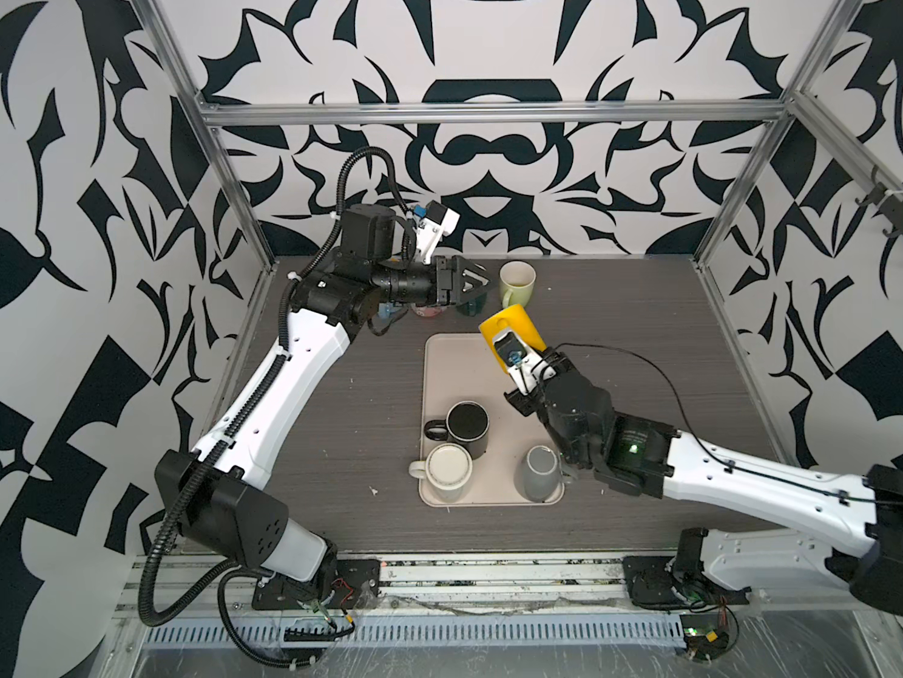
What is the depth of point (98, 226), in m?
0.703
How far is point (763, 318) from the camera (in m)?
1.027
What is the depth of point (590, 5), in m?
0.816
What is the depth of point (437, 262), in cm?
60.1
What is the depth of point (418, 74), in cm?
90.7
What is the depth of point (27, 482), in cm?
58.3
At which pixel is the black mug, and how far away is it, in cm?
(463, 423), 84.2 cm
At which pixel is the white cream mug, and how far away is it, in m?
(448, 468), 0.803 m
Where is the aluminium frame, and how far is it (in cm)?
(207, 115), 94.9 cm
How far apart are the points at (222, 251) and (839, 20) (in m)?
1.311
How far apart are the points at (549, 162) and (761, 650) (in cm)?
96.0
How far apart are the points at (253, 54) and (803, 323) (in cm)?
119.5
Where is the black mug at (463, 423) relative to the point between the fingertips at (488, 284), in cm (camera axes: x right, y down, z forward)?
-3.7, 24.8, 15.9
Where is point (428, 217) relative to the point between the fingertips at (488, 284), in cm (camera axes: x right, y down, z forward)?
-8.5, -9.0, -4.6
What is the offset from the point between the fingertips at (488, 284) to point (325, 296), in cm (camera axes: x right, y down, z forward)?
-19.2, 2.1, -16.4
